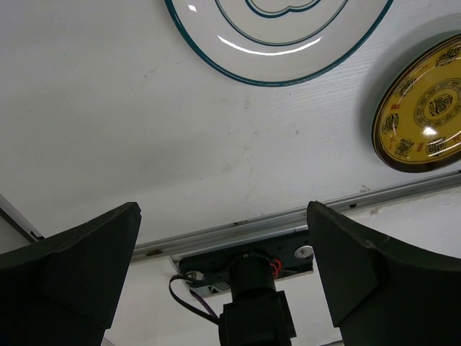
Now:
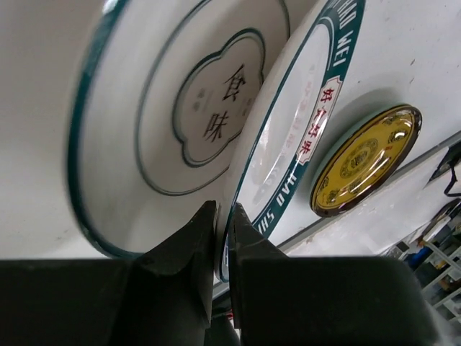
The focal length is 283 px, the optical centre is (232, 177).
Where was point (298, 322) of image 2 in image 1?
on the gripper
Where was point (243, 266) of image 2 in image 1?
on the gripper
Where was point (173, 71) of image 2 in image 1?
out of view
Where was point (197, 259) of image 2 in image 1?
on the gripper
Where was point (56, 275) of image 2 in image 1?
on the gripper
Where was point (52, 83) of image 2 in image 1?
out of view
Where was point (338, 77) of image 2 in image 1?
out of view
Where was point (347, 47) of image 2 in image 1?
out of view
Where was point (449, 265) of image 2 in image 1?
out of view
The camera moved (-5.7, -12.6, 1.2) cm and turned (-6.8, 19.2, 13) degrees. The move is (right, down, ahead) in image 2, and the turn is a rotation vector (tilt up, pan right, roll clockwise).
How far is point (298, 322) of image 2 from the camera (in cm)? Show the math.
In image 1: it moves with the camera, so can't triangulate
Depth ≈ 3.0 cm
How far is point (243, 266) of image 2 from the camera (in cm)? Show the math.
In image 1: it moves with the camera, so can't triangulate
Depth ≈ 3.4 cm
